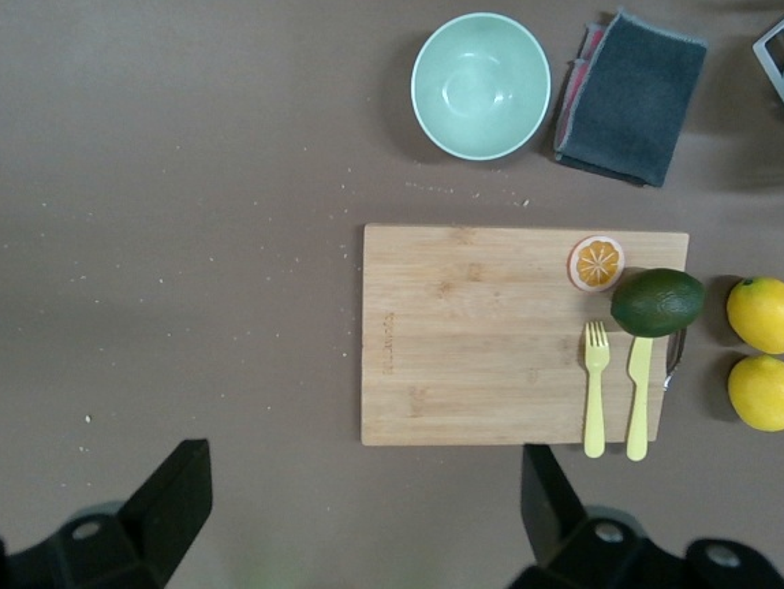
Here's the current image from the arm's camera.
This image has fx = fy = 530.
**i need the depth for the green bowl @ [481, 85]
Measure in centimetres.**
Approximately 48.7 centimetres

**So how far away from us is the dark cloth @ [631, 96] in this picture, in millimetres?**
Approximately 495 millimetres

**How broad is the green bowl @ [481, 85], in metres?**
Approximately 0.121 metres

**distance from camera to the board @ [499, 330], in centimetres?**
Approximately 54.2 centimetres

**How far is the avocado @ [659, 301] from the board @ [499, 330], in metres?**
Approximately 0.153 metres

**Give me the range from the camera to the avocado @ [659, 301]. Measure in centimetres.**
Approximately 48.4 centimetres

